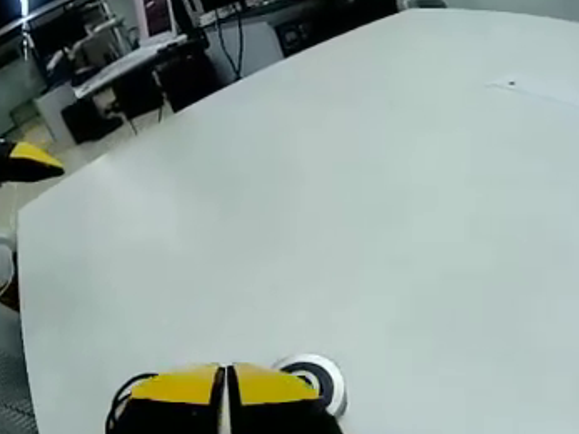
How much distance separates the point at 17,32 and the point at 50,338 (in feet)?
17.530

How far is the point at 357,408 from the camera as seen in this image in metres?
0.151

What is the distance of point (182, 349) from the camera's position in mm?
200

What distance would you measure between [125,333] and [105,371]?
3.3 centimetres

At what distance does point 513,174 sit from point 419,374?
187mm

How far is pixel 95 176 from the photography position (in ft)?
1.528

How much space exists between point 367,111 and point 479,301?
283mm

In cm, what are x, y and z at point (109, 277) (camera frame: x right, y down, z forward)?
(-15.1, 5.4, 27.0)

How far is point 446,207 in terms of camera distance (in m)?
0.245

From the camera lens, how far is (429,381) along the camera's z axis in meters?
0.152

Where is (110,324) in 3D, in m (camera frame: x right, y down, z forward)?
(-0.126, 0.081, 0.226)

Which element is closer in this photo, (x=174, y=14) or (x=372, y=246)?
(x=372, y=246)

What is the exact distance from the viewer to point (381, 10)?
1824 millimetres

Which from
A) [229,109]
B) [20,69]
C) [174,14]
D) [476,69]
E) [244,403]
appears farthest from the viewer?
[20,69]

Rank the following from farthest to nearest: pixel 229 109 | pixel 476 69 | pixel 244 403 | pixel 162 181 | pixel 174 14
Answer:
pixel 174 14 > pixel 229 109 > pixel 476 69 > pixel 162 181 > pixel 244 403

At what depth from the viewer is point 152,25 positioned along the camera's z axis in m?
0.718

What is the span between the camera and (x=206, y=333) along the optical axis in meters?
0.207

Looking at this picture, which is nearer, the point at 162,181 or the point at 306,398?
the point at 306,398

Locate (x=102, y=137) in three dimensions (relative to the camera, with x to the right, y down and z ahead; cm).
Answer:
(-191.4, -82.6, 323.5)

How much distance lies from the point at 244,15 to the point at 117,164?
1959 millimetres

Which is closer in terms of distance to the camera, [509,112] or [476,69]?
[509,112]

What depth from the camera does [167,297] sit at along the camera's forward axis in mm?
238

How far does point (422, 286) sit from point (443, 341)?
40 millimetres
